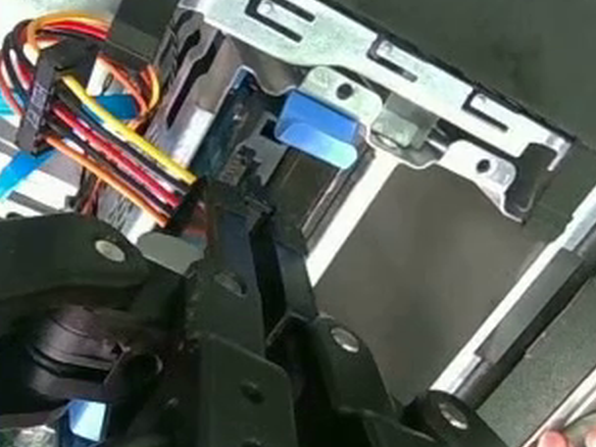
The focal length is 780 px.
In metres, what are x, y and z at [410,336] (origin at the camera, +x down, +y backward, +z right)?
(0.033, -0.232, 0.032)

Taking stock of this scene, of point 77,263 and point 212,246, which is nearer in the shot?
point 77,263

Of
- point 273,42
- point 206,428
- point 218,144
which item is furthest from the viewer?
point 218,144

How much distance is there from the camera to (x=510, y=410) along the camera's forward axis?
187 mm

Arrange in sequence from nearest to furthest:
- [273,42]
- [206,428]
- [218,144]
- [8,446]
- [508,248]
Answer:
[206,428]
[273,42]
[218,144]
[508,248]
[8,446]

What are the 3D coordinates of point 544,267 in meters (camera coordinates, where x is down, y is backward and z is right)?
(0.010, -0.178, 0.053)

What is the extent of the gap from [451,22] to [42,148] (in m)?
0.09

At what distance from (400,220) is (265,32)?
0.471 ft

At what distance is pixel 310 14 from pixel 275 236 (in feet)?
0.13

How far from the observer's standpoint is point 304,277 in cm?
14.4

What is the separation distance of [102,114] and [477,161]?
0.261ft

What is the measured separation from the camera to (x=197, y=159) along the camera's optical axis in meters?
0.17

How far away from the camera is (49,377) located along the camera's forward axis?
0.10 metres

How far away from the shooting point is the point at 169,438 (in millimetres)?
85

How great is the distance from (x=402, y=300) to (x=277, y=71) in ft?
0.37

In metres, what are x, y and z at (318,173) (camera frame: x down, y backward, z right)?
(-0.011, -0.173, 0.004)

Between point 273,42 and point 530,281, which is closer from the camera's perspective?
point 273,42

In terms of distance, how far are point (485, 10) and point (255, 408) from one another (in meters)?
0.09

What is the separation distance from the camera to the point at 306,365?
0.12 meters

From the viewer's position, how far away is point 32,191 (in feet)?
1.05

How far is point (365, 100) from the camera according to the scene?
0.530ft

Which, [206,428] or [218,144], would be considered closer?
[206,428]

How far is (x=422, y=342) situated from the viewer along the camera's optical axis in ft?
0.72
